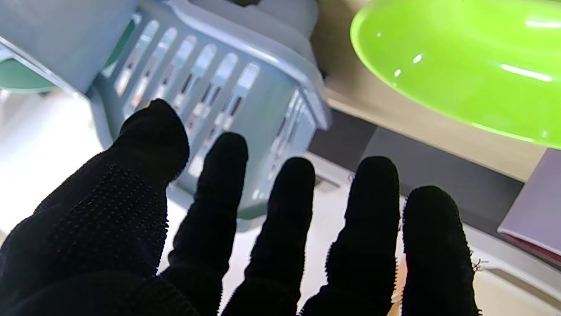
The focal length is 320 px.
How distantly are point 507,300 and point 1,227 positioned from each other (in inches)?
50.52

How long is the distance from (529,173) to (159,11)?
0.480m

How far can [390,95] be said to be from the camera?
407 millimetres

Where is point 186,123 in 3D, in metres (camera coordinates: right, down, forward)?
(-0.074, -0.027, 0.245)

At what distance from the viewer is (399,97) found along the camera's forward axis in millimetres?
398

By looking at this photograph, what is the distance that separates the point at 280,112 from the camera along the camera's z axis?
26.3 centimetres

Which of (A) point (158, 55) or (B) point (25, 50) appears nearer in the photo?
(B) point (25, 50)

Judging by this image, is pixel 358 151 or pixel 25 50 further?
pixel 358 151

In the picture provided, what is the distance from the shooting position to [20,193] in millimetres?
901

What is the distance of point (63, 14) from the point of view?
219 millimetres

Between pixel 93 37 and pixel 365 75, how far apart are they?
283 millimetres

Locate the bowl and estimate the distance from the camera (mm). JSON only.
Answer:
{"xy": [496, 52], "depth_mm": 204}

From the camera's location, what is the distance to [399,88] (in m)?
0.221

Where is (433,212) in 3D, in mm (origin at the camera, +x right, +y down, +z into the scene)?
(51, 18, 114)

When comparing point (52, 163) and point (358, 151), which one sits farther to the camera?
point (52, 163)

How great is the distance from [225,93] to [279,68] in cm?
4.6

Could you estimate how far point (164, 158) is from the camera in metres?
0.081

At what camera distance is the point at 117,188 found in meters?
0.066
